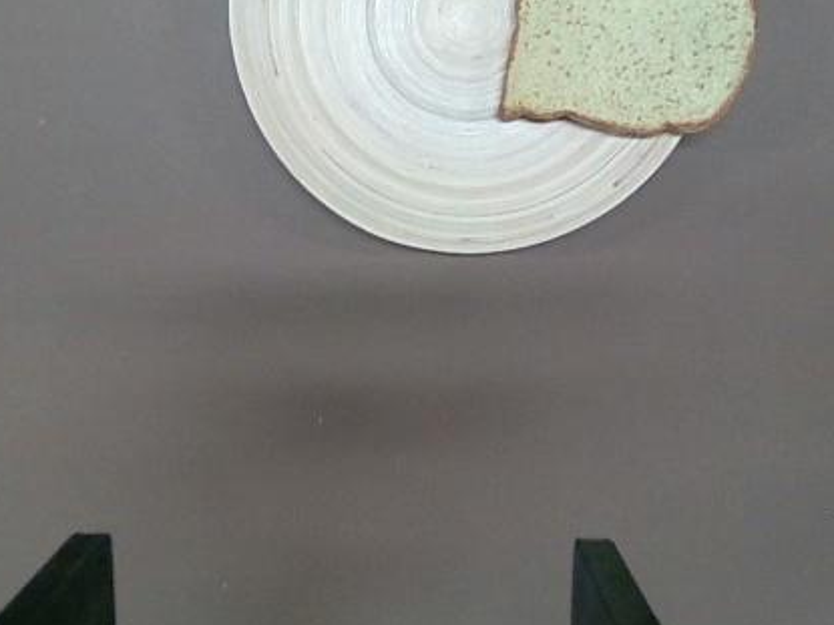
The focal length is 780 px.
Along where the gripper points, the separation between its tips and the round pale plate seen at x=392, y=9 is 358mm.
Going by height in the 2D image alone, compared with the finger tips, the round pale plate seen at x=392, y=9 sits higher.
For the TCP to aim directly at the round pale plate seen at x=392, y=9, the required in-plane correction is 8mm right and 193mm up.
